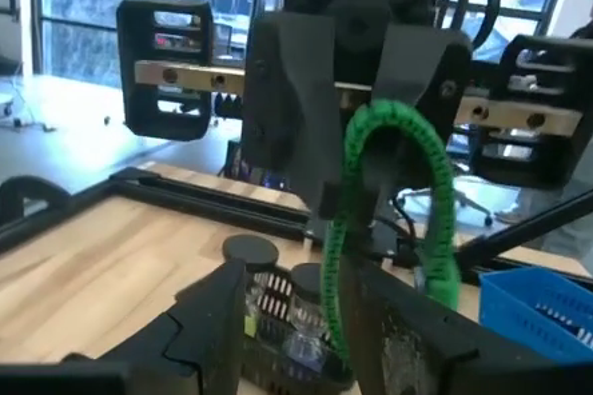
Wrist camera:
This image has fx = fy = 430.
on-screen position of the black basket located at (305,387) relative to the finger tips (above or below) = below
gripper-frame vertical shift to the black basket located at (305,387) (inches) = 7 down
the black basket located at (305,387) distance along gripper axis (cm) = 15
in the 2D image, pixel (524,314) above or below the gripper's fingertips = below
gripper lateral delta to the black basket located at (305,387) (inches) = 1 right
